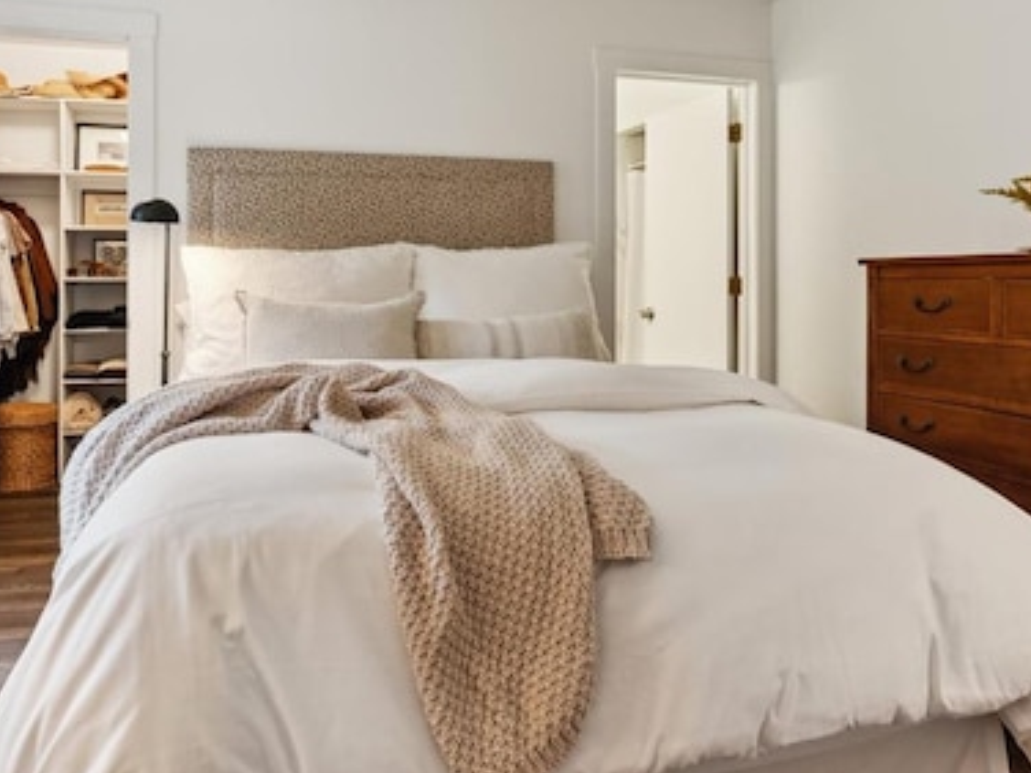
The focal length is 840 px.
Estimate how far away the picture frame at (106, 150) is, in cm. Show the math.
Endpoints: (76, 147), (129, 147)
True size ≈ 28.5 cm
Size in the image = 129 - 76 = 53 px
Distance from the camera = focal length * true size / size in the image = 840 * 28.5 / 53 = 451.7 cm
